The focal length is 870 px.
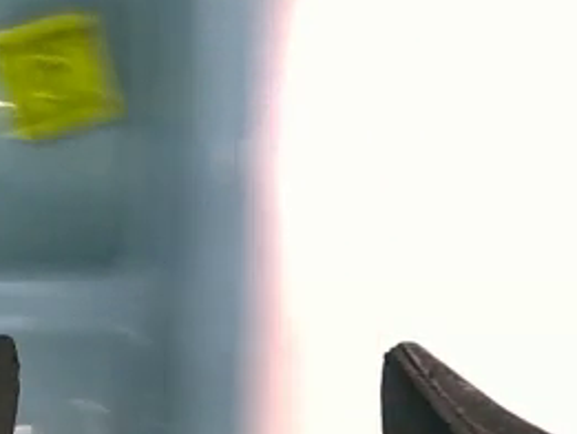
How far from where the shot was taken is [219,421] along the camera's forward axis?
320 mm

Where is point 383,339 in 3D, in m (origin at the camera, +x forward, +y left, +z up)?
(0.331, -0.036, -0.047)

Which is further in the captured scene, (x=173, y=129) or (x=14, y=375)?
(x=173, y=129)

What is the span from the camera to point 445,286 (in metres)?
0.333

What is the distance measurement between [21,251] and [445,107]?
0.161 meters

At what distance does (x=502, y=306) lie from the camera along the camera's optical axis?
1.115ft

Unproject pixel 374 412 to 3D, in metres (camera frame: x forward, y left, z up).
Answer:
(0.333, -0.033, -0.076)

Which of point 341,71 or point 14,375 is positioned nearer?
point 14,375

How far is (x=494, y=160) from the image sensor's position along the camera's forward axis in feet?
1.088

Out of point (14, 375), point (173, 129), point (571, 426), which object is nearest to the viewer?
point (14, 375)

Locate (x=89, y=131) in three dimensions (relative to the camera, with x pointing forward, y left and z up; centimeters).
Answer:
(28.8, 6.7, 2.8)

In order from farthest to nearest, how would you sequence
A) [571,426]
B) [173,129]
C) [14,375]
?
[571,426] → [173,129] → [14,375]

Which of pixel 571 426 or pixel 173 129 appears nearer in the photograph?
pixel 173 129

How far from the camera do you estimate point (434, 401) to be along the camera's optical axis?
113 millimetres

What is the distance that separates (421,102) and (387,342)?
0.295 feet

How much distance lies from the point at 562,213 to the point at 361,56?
100mm

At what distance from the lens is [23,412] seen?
0.962 ft

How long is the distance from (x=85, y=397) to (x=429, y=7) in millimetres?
186

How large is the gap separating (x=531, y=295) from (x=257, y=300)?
108 millimetres

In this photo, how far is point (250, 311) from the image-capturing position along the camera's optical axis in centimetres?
31.8

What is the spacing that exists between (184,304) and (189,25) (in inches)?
3.87

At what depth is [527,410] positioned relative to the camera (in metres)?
0.348

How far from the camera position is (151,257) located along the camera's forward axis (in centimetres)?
30.5
